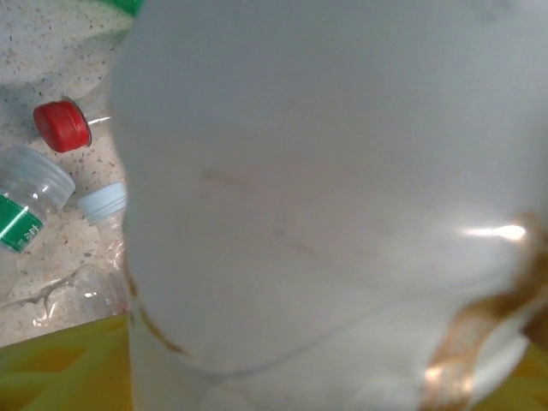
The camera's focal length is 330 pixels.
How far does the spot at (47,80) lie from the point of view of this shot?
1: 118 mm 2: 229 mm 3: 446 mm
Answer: 2
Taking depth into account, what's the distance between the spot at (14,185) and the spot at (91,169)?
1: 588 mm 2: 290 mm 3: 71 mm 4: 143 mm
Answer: 3
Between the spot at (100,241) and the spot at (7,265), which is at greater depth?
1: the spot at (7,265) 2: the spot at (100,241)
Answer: 2
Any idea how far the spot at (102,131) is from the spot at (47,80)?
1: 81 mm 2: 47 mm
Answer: 2
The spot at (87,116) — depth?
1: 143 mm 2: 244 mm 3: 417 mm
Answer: 2
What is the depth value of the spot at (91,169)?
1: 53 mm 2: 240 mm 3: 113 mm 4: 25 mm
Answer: 2
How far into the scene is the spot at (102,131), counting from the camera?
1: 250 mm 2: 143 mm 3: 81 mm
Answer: 1
